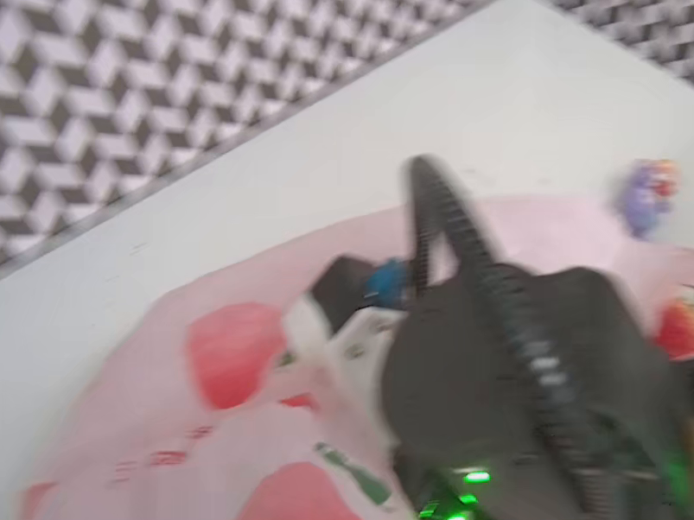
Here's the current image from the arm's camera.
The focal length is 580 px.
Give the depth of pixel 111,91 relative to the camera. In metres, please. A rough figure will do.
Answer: From the lens, pixel 111,91 is about 0.56 metres away.
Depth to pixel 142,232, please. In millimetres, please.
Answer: In this image, the depth of pixel 142,232 is roughly 543 millimetres.
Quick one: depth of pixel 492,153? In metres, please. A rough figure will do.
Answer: Looking through the camera, pixel 492,153 is about 0.56 metres away.
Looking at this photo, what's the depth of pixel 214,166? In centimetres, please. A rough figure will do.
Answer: In this image, the depth of pixel 214,166 is roughly 59 centimetres.
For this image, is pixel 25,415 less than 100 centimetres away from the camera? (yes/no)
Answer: Yes
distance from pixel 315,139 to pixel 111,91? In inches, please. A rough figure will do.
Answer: The straight-line distance between pixel 315,139 and pixel 111,91 is 7 inches.
